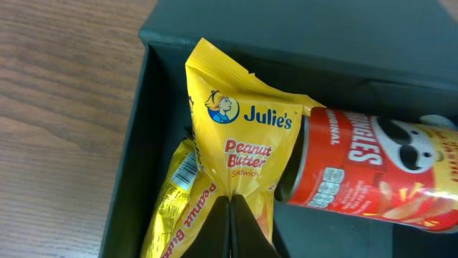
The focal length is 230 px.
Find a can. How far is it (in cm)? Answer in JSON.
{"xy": [371, 169], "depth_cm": 12.2}
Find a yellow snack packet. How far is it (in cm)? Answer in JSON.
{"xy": [247, 115], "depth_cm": 9.7}
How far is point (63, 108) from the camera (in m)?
0.19
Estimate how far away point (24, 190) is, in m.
0.18
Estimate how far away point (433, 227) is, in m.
0.14
